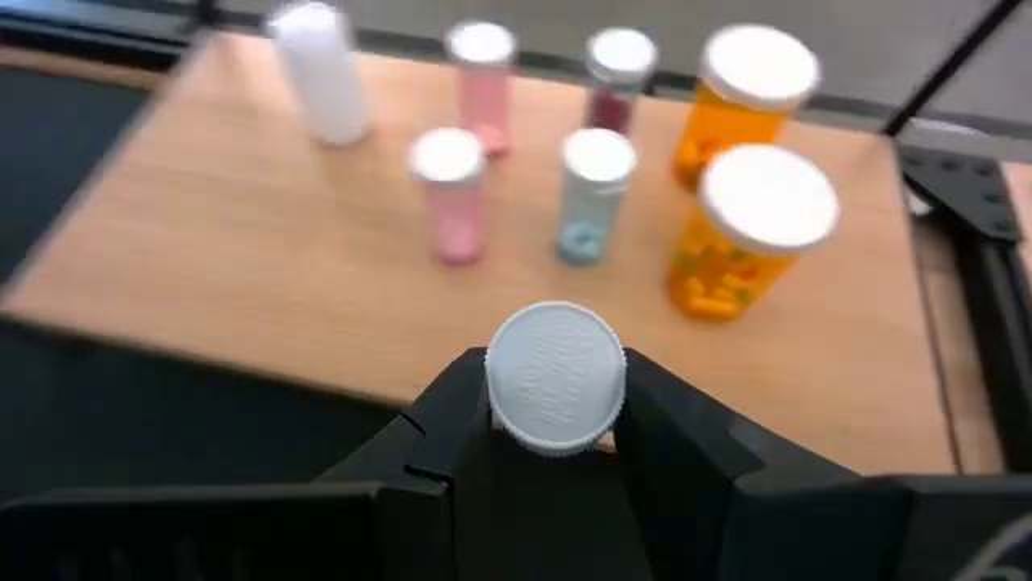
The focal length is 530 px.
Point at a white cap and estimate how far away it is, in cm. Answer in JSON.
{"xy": [555, 434], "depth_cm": 9.5}
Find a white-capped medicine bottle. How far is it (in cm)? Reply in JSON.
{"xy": [555, 375], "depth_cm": 9.8}
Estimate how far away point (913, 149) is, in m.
0.31
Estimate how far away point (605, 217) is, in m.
0.21
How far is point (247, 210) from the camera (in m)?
0.25
